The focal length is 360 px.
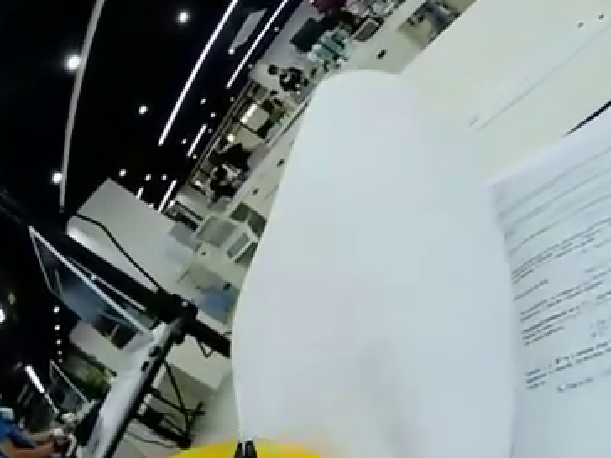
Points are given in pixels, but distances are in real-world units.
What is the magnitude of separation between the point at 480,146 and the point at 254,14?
642.4cm

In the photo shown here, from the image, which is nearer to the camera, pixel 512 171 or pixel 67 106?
pixel 512 171

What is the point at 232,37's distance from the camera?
5.50 m

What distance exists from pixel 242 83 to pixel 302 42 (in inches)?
52.00

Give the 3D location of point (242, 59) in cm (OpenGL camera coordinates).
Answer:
(-96.9, 305.3, -576.0)

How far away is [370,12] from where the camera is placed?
3848 mm

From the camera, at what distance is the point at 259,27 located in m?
5.69

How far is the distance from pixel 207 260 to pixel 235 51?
13.641 ft

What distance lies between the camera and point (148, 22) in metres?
3.36

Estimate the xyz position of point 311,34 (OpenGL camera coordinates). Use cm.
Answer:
(23.1, 315.1, -513.6)

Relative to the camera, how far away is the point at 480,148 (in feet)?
1.08

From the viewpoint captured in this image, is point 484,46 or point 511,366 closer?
point 511,366

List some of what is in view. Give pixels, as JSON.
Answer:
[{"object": "lifted page", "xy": [393, 301]}]

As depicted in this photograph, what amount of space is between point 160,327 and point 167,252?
4156mm

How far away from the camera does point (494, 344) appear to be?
162mm

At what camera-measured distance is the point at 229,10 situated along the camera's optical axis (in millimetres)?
4358

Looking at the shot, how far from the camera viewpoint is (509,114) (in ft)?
1.04

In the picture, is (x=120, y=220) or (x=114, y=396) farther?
(x=120, y=220)
